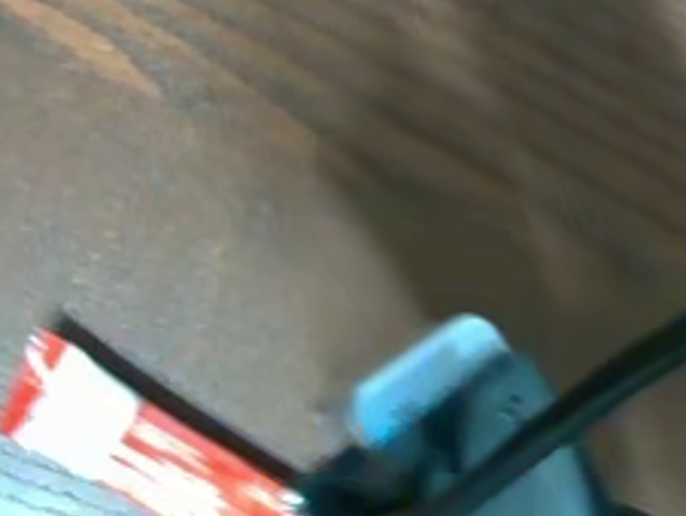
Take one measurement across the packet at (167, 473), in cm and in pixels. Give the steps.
Real span ≈ 3.4 cm
Edges: (145, 507), (206, 417)
Span in pixels = √((206 − 145)² + (507 − 417)²) = 109 px
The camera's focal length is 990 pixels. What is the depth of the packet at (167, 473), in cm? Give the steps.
Distance = focal length × real span / span in pixels = 990 × 3.4 / 109 = 30.9 cm
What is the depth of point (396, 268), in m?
0.330
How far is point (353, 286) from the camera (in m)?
0.327
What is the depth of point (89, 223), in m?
0.320
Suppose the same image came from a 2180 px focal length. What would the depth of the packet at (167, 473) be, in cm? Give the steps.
Distance = focal length × real span / span in pixels = 2180 × 3.4 / 109 = 68.0 cm
